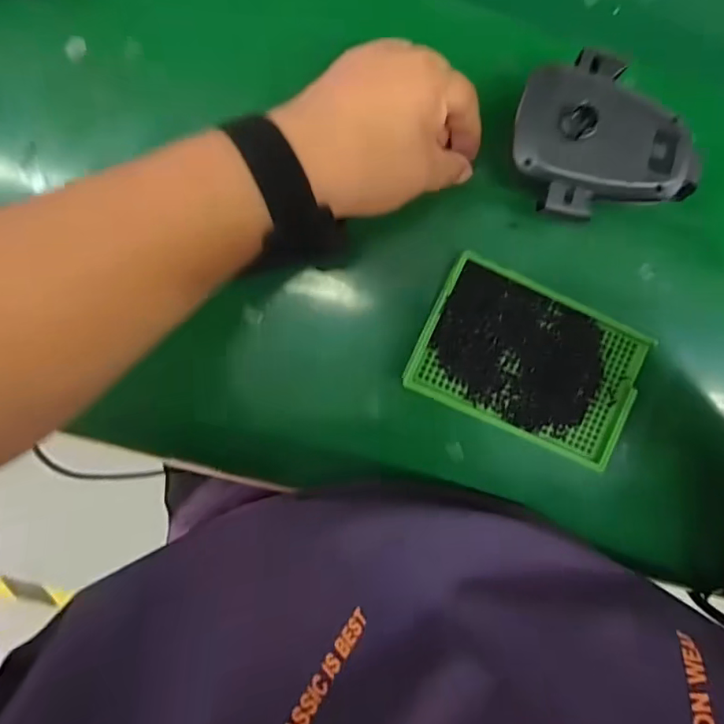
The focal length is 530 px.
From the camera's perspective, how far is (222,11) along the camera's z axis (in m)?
0.506

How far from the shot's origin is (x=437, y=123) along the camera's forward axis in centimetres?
26.2

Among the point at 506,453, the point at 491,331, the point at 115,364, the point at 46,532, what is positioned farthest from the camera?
the point at 46,532

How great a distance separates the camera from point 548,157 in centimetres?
26.2

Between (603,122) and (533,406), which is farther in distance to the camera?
(533,406)

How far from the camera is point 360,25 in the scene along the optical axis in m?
0.547

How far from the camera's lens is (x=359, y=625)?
0.785ft

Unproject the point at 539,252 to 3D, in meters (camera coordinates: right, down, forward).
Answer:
(0.134, -0.082, 0.368)

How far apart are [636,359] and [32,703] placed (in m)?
0.314

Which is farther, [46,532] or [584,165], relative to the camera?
[46,532]

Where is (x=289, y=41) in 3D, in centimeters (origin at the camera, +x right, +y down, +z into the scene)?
(-7.4, -34.6, 54.2)

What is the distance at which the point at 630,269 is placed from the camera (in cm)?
34.4

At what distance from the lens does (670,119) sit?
25.2 cm

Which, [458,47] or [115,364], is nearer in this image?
[115,364]

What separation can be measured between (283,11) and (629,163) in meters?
0.439

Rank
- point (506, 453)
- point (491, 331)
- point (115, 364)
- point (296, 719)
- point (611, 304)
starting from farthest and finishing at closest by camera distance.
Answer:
1. point (506, 453)
2. point (611, 304)
3. point (491, 331)
4. point (115, 364)
5. point (296, 719)

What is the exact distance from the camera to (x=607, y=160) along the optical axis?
25.6 centimetres

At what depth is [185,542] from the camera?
0.256 m

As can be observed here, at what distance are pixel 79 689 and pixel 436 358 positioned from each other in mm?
213

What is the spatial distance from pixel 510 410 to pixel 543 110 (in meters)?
0.181

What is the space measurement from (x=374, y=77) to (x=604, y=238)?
20.5 centimetres

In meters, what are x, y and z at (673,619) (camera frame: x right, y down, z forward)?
(0.153, 0.123, 0.253)

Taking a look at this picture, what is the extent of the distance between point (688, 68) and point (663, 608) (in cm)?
47.1
